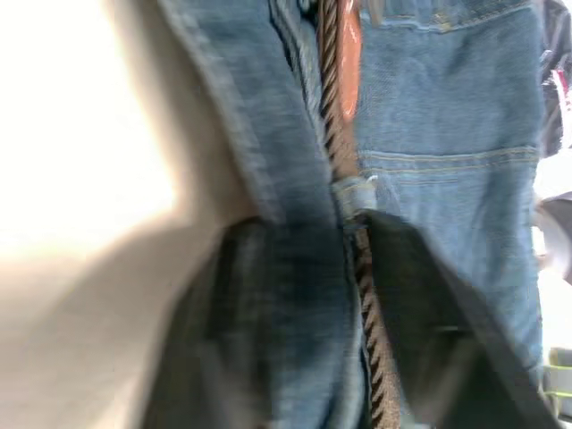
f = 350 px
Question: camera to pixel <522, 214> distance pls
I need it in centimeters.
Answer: Maybe 20.2 cm.

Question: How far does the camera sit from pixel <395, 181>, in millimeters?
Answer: Looks like 149 mm.

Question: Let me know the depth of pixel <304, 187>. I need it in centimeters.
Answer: 9.1 cm from the camera.

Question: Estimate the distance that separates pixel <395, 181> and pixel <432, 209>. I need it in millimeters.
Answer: Estimated: 36 mm.

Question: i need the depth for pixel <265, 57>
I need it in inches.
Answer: Its depth is about 3.3 in.

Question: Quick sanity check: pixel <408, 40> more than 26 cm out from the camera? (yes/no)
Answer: no

